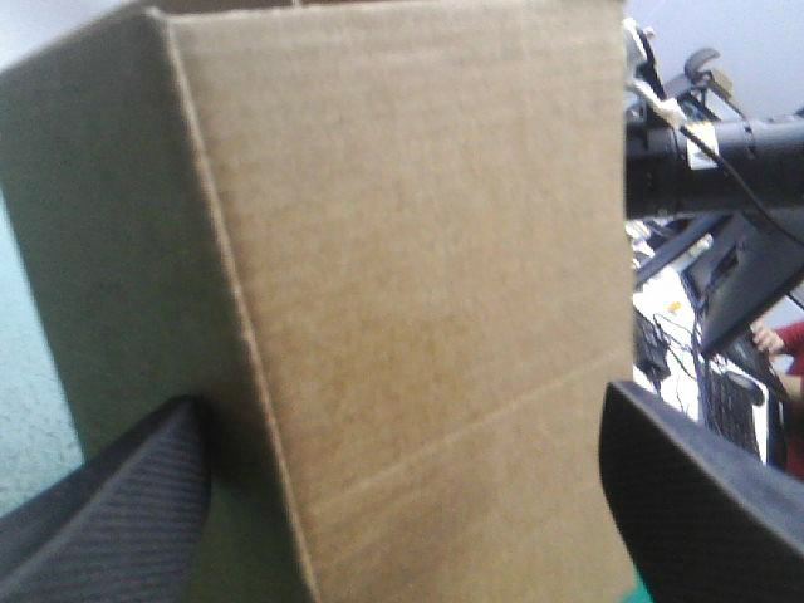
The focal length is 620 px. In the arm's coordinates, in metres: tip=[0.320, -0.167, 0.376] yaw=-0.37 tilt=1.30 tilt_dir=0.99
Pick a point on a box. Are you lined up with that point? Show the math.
Box: pixel (333, 220)
Going straight down, the gripper lands at: (385, 450)
Error right in the image: about -0.032 m
Error up in the image: about 0.020 m
Image right, in the arm's axes = (cos(yaw), sin(yaw)) = (cos(-0.37), sin(-0.37)) = (0.932, -0.362)
Image up, in the arm's axes = (-sin(yaw), cos(yaw)) = (0.362, 0.932)
Move = error right * image right + error up * image up = -0.032 * (0.932, -0.362) + 0.020 * (0.362, 0.932) = (-0.023, 0.030) m
Target = tip + move = (0.320, -0.167) + (-0.023, 0.030) = (0.297, -0.137) m
Length of the move = sqrt((-0.023)^2 + 0.030^2) = 0.038 m
Lined up (within 0.02 m)? 0.038 >= 0.02, so no
